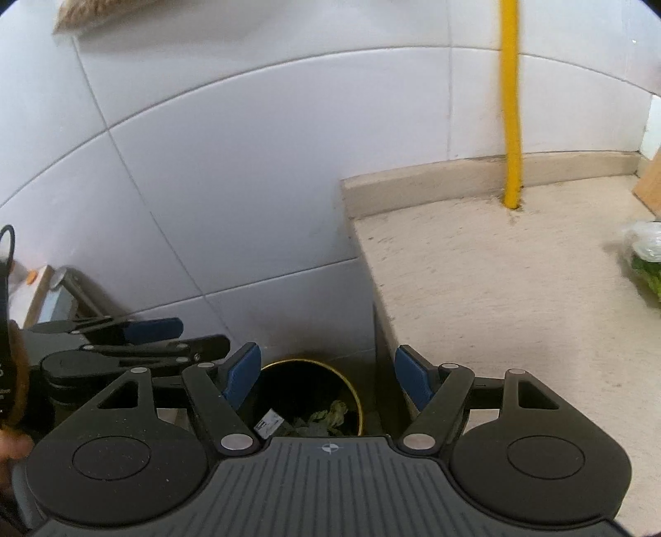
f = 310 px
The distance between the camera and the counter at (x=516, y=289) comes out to 9.1 inches.
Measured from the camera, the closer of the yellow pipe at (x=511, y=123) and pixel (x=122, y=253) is the yellow pipe at (x=511, y=123).
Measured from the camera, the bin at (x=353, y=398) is 19.0 inches away.
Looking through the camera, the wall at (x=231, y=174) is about 10.7 inches away.
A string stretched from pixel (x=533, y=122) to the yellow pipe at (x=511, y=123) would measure 2.5 inches.
